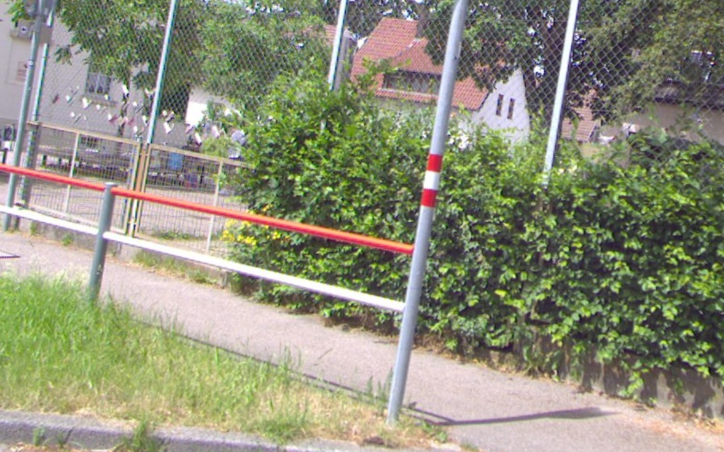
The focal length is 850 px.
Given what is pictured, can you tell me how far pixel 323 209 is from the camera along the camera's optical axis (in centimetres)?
749

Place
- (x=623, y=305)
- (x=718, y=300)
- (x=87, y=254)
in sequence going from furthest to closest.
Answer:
1. (x=87, y=254)
2. (x=623, y=305)
3. (x=718, y=300)

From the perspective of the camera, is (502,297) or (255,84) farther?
(255,84)

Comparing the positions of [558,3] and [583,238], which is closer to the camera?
[583,238]

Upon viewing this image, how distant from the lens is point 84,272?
8399 mm

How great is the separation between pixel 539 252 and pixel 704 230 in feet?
4.04

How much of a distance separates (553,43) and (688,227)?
53.0 ft

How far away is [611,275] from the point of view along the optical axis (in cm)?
590

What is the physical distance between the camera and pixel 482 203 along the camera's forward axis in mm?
6519

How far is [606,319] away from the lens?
588 cm

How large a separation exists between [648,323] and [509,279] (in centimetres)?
108

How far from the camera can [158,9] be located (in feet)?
65.6

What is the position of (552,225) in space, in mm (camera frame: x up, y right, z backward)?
(3, 1366, -5937)

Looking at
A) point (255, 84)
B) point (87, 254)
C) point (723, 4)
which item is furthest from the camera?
point (255, 84)

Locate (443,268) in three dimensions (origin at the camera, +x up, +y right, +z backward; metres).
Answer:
(-0.32, 0.64, -6.66)

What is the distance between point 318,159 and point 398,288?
1.48m

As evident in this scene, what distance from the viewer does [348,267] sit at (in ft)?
23.7

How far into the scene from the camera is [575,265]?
6134 mm

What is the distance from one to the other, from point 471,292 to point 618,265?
46.8 inches

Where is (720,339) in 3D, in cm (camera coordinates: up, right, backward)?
(-76, 245, -559)

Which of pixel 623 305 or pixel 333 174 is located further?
pixel 333 174

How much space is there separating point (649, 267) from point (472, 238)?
1345mm

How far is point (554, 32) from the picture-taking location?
2071 centimetres
